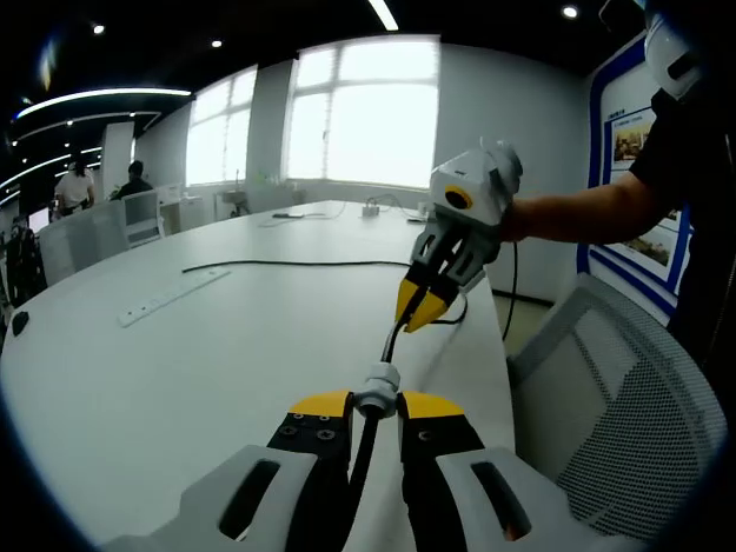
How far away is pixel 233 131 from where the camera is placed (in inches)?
109.21

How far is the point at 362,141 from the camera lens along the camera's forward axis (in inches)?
91.70

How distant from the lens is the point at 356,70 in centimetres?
204.3

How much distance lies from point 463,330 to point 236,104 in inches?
158.37

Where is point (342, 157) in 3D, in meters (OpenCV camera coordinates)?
(-0.282, -1.274, 2.455)

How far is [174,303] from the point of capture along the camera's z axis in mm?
368

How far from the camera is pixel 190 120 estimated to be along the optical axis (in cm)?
299.0

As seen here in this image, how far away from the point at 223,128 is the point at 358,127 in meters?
2.256

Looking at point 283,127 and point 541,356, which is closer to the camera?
point 541,356

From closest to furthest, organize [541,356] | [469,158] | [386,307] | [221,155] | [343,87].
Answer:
[469,158] → [541,356] → [386,307] → [343,87] → [221,155]

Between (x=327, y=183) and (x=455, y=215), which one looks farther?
(x=327, y=183)

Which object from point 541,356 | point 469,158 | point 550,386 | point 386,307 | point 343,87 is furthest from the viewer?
point 343,87

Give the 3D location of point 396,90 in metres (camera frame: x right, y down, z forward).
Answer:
(0.273, -1.893, 2.013)

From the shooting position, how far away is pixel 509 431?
19.3 cm

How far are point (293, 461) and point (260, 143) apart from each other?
11.065 ft

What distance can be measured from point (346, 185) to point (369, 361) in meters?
2.482

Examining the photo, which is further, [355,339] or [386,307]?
[386,307]

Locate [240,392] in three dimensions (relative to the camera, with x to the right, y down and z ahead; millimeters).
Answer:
(-140, 126, 226)

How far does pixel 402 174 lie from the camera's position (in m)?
2.323

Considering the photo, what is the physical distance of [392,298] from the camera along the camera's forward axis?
0.466 meters

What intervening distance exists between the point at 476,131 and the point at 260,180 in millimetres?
2519

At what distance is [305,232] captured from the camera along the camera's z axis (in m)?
0.901

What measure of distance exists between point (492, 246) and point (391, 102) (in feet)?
8.318
